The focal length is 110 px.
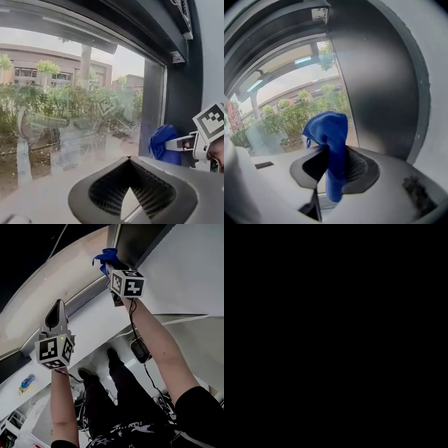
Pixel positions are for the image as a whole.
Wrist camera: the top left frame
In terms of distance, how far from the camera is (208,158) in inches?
5.70

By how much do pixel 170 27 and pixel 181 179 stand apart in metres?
0.25

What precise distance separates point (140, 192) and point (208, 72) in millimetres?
377

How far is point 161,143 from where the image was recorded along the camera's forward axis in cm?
28.1

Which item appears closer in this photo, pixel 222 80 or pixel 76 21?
pixel 76 21

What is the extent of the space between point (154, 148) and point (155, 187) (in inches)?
9.92

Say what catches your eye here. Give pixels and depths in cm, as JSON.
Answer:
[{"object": "cloth", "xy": [159, 145], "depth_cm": 28.6}]

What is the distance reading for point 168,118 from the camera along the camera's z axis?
33.1 centimetres

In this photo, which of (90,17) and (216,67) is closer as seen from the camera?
(90,17)

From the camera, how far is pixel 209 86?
24.4 centimetres

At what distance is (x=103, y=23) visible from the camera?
0.459ft

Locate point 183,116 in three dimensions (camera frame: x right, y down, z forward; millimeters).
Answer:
(231, 18, 296)

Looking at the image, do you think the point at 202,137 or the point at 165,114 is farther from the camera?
the point at 165,114

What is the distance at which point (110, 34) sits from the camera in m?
0.17

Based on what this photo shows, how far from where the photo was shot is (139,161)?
0.306ft

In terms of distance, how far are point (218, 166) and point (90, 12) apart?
1.148 feet

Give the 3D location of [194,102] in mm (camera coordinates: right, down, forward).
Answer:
(253, -29, 268)

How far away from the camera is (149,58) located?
272 mm
